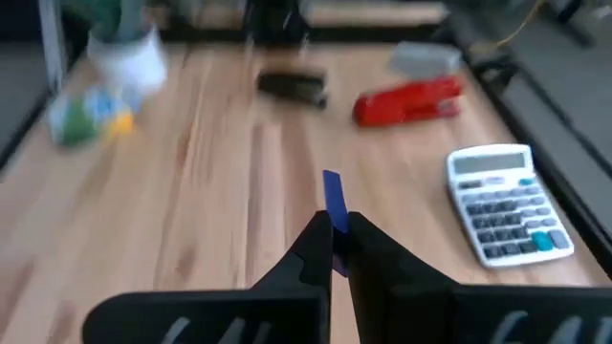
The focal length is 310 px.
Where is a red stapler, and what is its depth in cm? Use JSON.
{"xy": [417, 101], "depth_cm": 46.3}
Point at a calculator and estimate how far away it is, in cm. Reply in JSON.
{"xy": [513, 225], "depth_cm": 36.0}
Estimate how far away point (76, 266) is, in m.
0.323
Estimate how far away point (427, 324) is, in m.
0.043
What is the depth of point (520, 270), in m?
0.343
